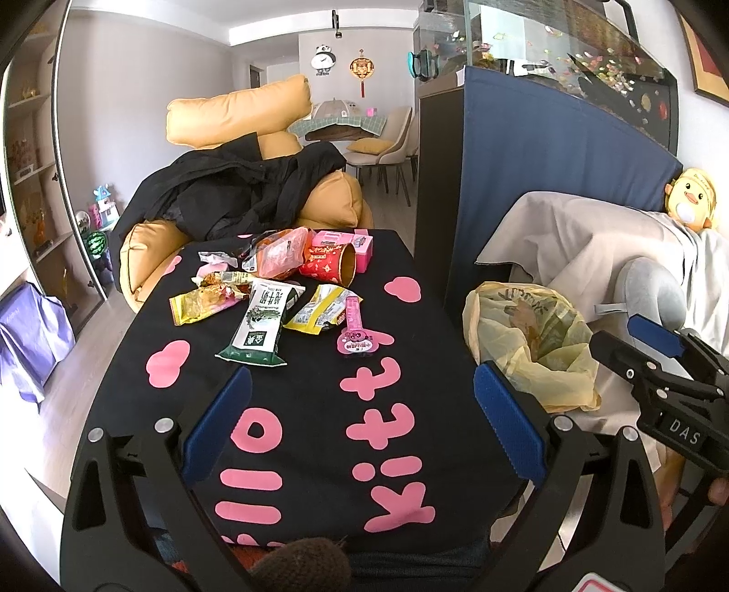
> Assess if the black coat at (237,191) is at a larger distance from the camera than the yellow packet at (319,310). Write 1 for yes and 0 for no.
1
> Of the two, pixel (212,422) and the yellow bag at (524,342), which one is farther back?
the yellow bag at (524,342)
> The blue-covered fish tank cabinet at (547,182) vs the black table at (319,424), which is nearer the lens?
the black table
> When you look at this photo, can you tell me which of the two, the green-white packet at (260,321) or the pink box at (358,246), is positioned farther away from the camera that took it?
the pink box
